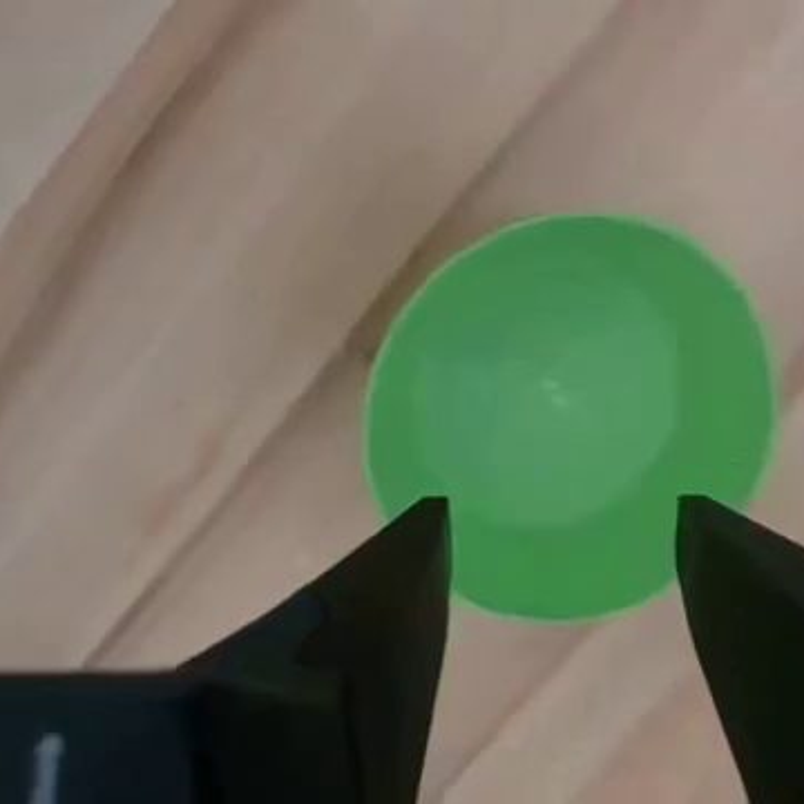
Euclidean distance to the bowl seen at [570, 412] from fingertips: 5.3 inches.
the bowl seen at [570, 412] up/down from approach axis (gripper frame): 1.1 inches down.
